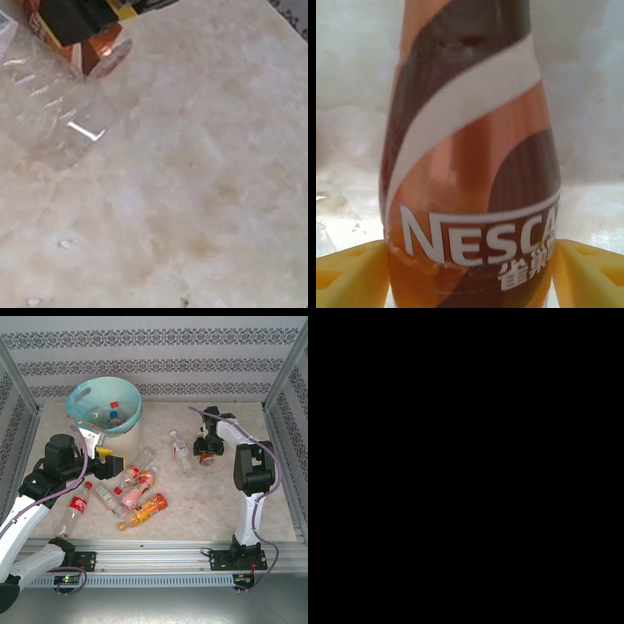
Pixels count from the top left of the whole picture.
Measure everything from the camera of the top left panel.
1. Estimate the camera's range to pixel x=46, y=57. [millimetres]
498 millimetres or so.
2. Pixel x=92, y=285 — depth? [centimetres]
That's 45.4 centimetres.
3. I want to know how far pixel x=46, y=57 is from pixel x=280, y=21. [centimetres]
roughly 36.1 centimetres
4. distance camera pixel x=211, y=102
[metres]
Approximately 0.621 metres.
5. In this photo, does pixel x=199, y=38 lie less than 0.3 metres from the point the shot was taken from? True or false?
false
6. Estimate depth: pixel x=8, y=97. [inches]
The camera is 19.0 inches from pixel x=8, y=97.
